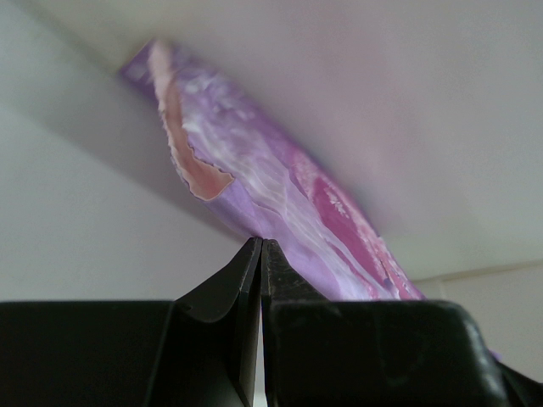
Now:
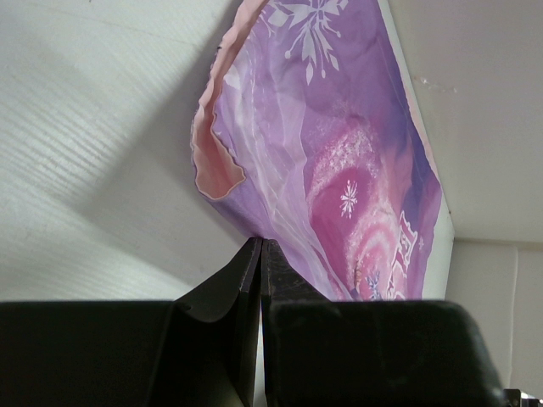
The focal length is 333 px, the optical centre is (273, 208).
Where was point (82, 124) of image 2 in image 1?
out of view
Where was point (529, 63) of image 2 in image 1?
[354, 165]
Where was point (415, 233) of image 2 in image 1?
hidden
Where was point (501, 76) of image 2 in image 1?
[340, 176]
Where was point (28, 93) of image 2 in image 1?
out of view
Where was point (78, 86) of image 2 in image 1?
out of view
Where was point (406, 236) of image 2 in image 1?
hidden
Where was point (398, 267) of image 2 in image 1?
hidden
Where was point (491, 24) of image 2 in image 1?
[307, 147]
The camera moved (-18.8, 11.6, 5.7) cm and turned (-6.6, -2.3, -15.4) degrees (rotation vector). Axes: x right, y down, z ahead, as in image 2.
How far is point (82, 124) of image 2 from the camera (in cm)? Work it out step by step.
In image 1: out of view, so can't triangulate
Estimated depth ≈ 15.0 cm
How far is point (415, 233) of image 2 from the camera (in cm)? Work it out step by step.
In image 1: hidden, so can't triangulate
Estimated depth ≈ 56.5 cm
